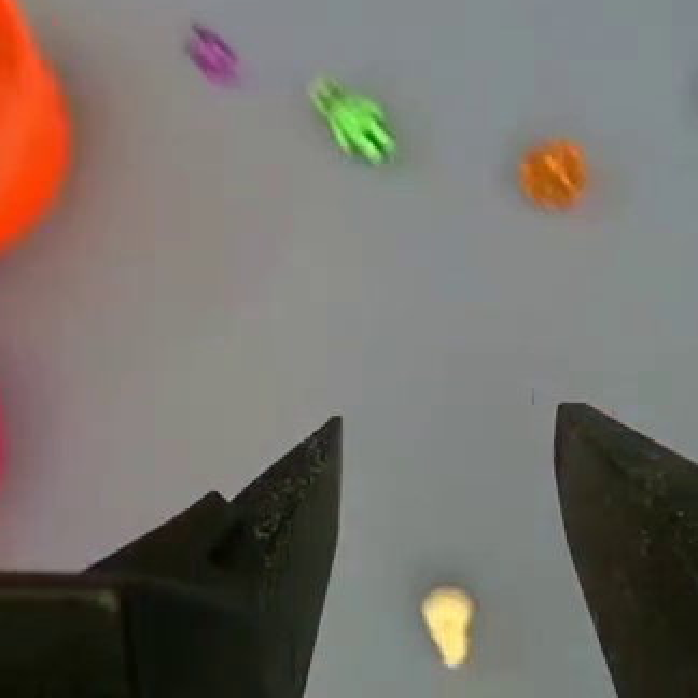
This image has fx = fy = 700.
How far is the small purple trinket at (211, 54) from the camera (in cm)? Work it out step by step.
True size ≈ 2.8 cm
Edges: (191, 29), (235, 83)
Apparent size = √((235 - 191)² + (83 - 29)²) = 70 px
Depth = focal length × true size / apparent size = 700 × 2.8 / 70 = 28.0 cm
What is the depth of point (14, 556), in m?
0.248
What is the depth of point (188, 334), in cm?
25.5
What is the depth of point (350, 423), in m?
0.248
